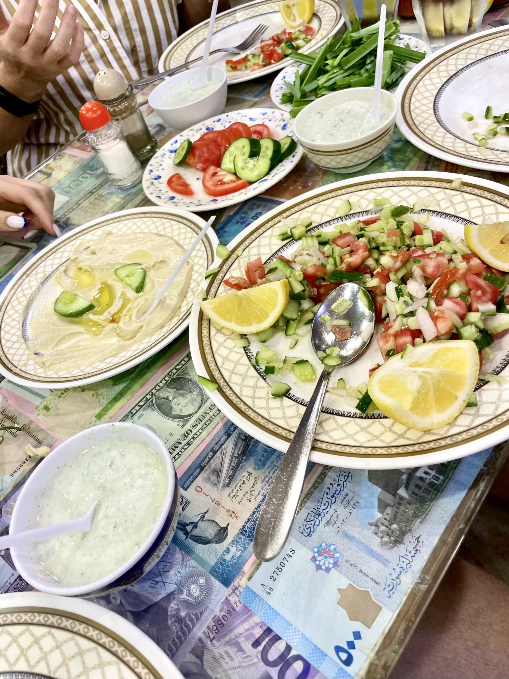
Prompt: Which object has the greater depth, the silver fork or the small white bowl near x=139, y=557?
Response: The more distant is the silver fork.

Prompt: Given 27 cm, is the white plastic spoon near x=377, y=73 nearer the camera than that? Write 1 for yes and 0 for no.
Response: 0

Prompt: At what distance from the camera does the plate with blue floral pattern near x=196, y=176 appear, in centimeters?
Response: Around 63.1 cm.

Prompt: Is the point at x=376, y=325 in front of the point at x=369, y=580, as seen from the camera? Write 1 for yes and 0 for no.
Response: 0

